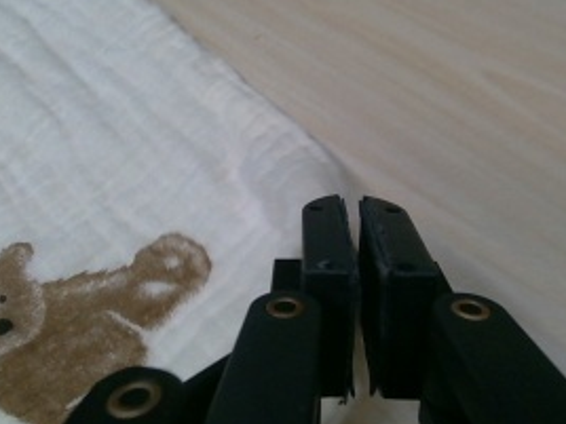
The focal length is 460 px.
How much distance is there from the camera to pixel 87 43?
19.3 cm

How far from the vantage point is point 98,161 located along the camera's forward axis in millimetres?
164

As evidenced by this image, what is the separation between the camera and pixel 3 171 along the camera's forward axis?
0.167 meters

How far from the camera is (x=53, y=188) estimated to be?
6.30 inches

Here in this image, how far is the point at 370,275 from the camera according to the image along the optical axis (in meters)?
0.081

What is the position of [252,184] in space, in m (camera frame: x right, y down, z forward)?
(-0.009, -0.009, 0.147)

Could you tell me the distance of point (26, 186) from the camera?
16.3 centimetres

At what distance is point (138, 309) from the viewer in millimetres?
138

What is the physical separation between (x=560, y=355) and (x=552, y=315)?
0.035 ft

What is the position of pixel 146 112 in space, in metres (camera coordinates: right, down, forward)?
(-0.050, -0.037, 0.172)

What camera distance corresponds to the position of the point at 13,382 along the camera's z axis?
0.426 ft

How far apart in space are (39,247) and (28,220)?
0.012 metres

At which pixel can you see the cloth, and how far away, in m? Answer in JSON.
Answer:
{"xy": [15, 159], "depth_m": 0.169}

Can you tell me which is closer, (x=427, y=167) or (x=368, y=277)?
(x=368, y=277)

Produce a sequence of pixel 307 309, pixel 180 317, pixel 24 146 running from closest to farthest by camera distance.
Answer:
pixel 307 309 → pixel 180 317 → pixel 24 146

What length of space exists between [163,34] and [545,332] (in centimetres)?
17.5

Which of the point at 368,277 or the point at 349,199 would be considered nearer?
the point at 368,277
